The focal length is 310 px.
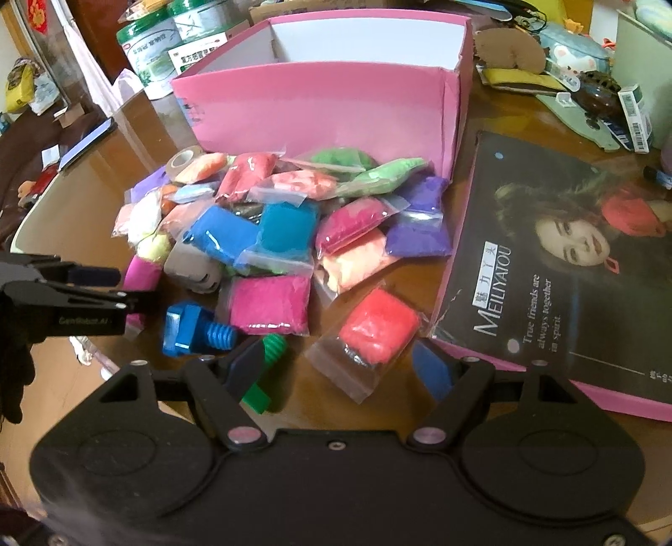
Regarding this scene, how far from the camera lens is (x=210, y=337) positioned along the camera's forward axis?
18.7 cm

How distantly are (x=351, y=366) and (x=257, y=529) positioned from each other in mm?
146

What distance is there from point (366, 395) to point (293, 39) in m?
0.419

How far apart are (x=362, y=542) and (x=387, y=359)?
0.474 feet

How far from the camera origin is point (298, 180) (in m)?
0.209

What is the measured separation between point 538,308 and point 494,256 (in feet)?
0.135

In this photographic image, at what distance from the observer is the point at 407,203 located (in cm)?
19.9

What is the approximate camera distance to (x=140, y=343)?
0.213 m

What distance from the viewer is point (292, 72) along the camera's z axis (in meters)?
0.189

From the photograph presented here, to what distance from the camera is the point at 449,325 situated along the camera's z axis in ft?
0.503

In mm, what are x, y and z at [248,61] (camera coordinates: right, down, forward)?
(-120, -280, 327)

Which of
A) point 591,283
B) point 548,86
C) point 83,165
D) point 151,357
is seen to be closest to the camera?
point 591,283

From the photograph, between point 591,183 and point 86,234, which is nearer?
point 591,183

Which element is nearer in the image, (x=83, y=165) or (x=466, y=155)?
(x=466, y=155)

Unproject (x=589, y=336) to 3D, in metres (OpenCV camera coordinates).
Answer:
(0.144, 0.035, 0.135)

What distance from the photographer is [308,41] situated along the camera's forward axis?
32.0 centimetres

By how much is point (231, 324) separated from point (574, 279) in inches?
8.91

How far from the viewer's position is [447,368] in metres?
0.091

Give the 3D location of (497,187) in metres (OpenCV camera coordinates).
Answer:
(0.112, -0.063, 0.196)

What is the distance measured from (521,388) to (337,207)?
17.4 centimetres

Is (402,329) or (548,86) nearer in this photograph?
(402,329)

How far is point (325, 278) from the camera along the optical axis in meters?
0.207

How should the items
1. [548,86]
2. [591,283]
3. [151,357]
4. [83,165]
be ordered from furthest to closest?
[83,165], [548,86], [151,357], [591,283]
